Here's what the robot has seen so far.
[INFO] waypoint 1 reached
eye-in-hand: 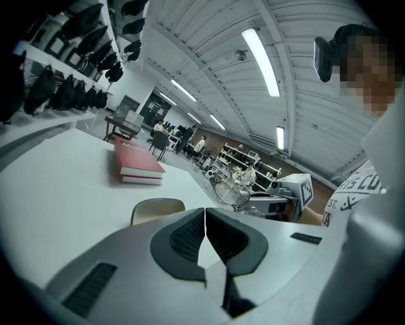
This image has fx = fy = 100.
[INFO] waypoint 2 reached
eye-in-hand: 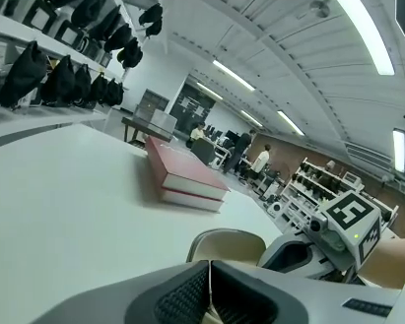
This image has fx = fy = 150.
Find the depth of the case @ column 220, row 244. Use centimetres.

19 centimetres.

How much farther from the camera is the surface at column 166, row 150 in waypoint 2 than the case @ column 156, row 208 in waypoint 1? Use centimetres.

16 centimetres.

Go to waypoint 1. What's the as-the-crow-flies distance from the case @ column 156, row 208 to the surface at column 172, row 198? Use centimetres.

6 centimetres.

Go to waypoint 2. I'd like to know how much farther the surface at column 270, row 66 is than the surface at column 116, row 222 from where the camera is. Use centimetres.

270 centimetres.

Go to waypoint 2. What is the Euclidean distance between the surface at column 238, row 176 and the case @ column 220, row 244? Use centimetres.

485 centimetres.

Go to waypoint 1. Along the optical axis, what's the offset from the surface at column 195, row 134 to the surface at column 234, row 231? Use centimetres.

-521 centimetres.

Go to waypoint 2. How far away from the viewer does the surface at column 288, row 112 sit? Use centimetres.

436 centimetres.

